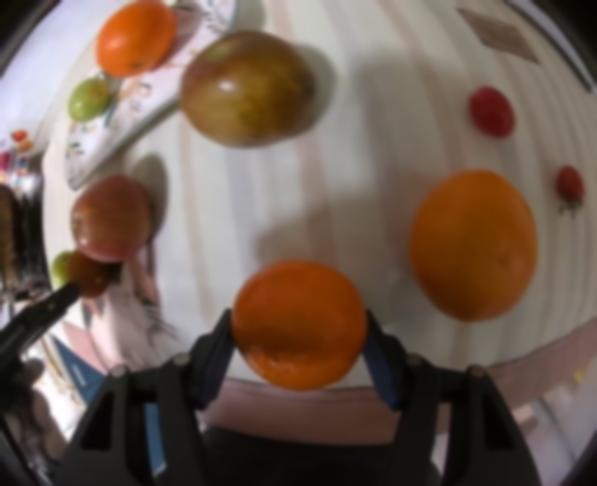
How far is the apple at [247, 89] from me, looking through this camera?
2.8 in
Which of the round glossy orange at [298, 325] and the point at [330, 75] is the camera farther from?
the point at [330, 75]
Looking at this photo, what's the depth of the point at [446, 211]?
2.8 in
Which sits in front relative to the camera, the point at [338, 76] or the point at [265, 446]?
the point at [338, 76]
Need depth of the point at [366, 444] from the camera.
5.3 in
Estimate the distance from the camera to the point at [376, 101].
4.0 in
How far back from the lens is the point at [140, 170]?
6.0 in
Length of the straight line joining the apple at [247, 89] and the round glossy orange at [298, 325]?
3.6 in
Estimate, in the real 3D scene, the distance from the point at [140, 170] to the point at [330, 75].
6.4 in
